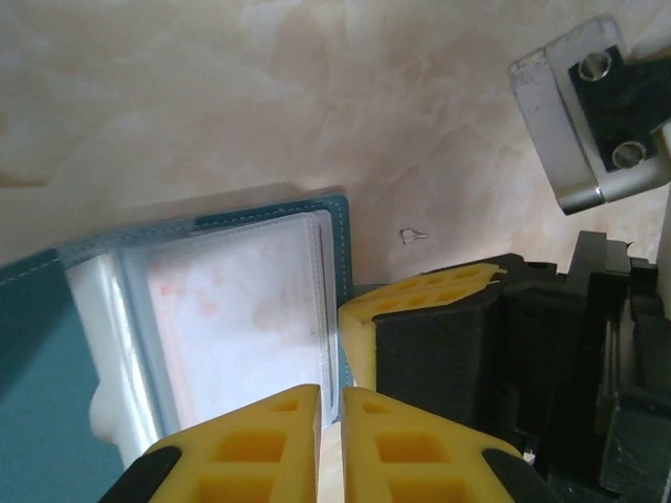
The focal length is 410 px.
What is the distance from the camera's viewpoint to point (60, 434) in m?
0.120

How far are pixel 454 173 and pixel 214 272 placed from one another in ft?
0.392

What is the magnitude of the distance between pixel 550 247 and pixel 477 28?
0.457ft

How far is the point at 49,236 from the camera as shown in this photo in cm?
11.5

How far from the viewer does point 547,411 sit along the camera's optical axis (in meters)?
0.108

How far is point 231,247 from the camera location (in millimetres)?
131

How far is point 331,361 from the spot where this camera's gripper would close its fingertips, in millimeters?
77

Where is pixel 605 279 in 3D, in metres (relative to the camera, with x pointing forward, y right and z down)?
(0.113, 0.077, 0.007)

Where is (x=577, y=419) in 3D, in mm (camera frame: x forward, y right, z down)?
(102, 62, 41)

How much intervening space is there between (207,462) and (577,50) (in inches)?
4.29

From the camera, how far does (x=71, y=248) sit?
0.384 ft

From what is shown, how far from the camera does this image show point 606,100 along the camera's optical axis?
0.090 meters

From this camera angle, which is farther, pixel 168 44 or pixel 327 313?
pixel 327 313

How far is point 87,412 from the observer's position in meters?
0.122

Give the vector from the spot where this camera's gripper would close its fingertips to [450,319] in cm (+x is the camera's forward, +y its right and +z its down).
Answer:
(1.9, 3.2, -1.7)

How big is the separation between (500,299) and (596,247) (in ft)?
0.157

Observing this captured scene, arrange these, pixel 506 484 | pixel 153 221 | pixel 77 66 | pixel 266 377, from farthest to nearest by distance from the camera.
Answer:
pixel 266 377
pixel 153 221
pixel 77 66
pixel 506 484

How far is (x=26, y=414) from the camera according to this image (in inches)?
4.54

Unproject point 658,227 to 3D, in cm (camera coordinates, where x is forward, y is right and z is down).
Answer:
(32.0, 26.0, -2.1)

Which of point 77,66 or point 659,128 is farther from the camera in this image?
point 77,66

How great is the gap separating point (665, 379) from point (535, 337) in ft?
0.111

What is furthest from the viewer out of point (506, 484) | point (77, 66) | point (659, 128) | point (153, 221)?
point (153, 221)

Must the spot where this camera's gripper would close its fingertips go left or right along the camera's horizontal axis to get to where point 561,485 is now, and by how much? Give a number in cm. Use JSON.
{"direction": "right", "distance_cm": 4.9}

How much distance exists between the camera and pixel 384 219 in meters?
0.175

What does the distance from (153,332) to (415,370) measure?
80 mm

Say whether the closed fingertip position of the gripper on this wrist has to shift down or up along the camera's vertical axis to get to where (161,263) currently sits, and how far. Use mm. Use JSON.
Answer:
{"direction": "up", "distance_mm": 32}

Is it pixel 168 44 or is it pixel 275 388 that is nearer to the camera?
pixel 168 44
